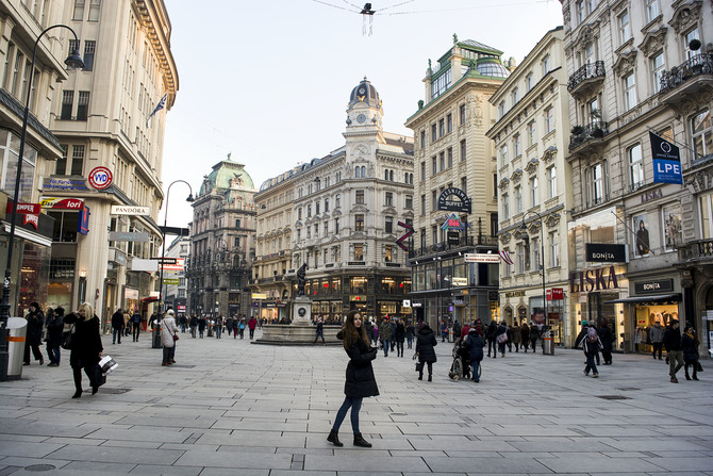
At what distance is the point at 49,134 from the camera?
2258 centimetres

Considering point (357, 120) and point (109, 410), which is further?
point (357, 120)

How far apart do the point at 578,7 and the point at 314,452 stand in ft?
114

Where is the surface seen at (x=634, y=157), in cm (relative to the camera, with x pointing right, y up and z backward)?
(1439, 418, -2816)

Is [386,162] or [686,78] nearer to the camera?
[686,78]

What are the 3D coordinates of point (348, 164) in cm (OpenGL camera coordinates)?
(-106, 971, -7200)

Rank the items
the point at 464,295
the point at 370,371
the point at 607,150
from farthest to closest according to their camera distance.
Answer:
the point at 464,295 → the point at 607,150 → the point at 370,371

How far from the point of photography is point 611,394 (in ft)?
44.5

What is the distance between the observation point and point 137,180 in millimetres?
45125

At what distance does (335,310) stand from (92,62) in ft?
141

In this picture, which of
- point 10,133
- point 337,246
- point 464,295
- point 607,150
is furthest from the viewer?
point 337,246

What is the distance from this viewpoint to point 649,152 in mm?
26625

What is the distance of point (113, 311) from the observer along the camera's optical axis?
39625 mm

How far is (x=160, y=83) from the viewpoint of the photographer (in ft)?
173

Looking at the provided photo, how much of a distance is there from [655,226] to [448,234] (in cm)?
2164

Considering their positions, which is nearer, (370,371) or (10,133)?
(370,371)

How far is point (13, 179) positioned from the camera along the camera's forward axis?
2011 cm

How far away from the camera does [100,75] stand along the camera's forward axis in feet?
119

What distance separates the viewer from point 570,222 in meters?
33.2

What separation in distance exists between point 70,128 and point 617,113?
33.2m

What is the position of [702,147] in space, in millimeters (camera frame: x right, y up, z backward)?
(14771, 3857, -23219)

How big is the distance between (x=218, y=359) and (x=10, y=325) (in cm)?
988

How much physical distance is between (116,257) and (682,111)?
116 ft
